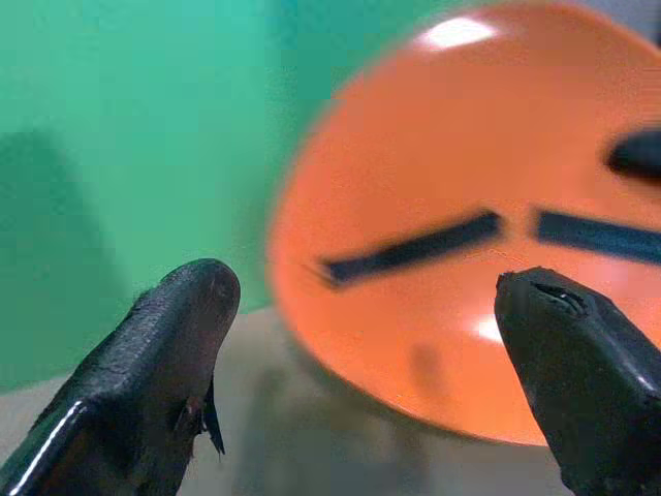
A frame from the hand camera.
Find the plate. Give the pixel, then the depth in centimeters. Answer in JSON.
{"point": [444, 258], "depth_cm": 20.3}
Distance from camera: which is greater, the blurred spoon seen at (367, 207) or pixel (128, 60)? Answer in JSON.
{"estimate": null}
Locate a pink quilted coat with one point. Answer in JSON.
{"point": null}
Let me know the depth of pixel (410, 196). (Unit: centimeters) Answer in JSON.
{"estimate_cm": 20.7}
